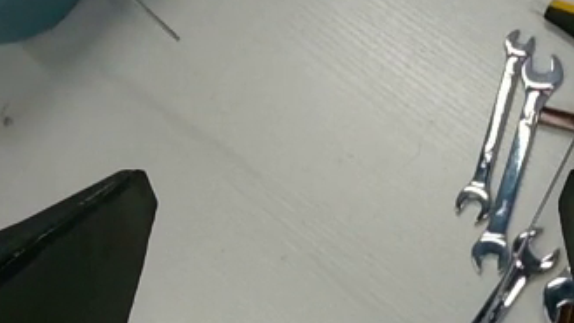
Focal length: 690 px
With 12 o'clock as straight ahead, which is closer to the direction of the silver wrench located at (x=519, y=53) for a viewer at the camera looking where it looks: 3 o'clock or 9 o'clock?
Options: 3 o'clock | 9 o'clock
Answer: 3 o'clock
If I poke the silver wrench located at (x=519, y=53) on its right side, will it slide toward the centre of the photo?
Options: no | yes
Answer: yes
